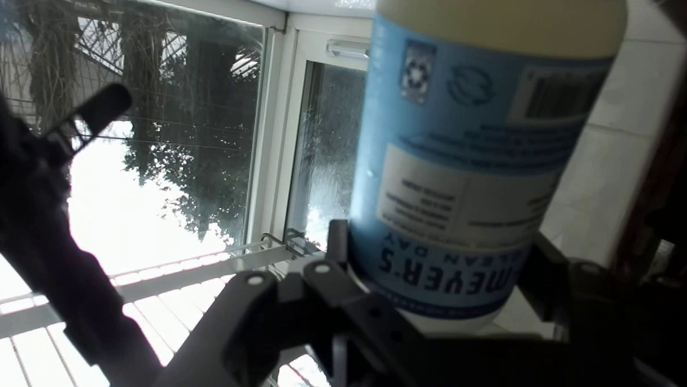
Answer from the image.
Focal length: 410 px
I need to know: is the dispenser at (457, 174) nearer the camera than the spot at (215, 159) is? yes
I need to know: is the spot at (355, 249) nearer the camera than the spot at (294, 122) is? yes
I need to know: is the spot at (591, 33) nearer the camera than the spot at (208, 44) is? yes
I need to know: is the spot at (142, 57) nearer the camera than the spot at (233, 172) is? yes
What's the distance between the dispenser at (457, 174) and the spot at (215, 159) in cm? 51.6
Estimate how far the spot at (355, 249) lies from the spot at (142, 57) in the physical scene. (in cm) 44.4
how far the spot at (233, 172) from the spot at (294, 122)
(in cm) 12.1
